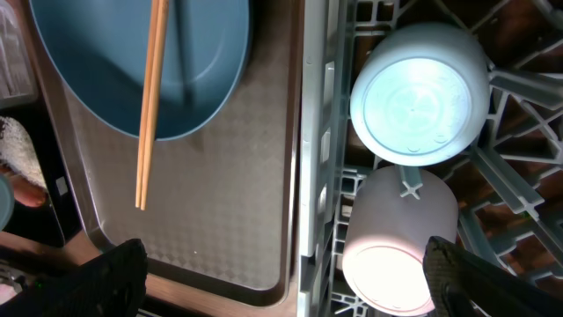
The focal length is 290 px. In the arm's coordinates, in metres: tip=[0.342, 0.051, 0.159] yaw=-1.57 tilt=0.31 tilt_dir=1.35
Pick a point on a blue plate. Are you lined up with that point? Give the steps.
Blue plate: pixel (92, 30)
Going straight down, the gripper lands at: (318, 175)
Gap right in the image ≈ -0.237 m
Gap up in the image ≈ 0.083 m
Image right, in the arm's axes = (cos(yaw), sin(yaw)) = (cos(-1.57), sin(-1.57)) = (0.001, -1.000)
Image up, in the arm's axes = (-sin(yaw), cos(yaw)) = (1.000, 0.001)
Move = gap right × image right + gap up × image up = -0.237 × (0.001, -1.000) + 0.083 × (1.000, 0.001) = (0.083, 0.237) m
Target = tip + move = (0.342, 0.051) + (0.083, 0.237) = (0.425, 0.288) m
Distance to move = √(0.083² + 0.237²) = 0.251 m
Lined up (within 0.02 m)? 0.251 ≥ 0.02, so no
